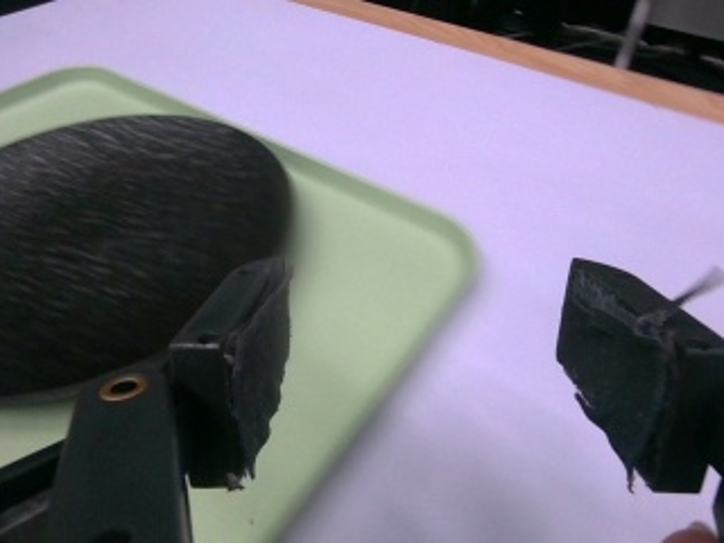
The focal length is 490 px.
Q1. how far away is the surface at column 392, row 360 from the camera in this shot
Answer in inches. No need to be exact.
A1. 9 inches

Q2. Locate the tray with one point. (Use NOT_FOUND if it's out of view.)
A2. column 363, row 299

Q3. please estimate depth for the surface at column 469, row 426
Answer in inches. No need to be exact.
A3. 8 inches

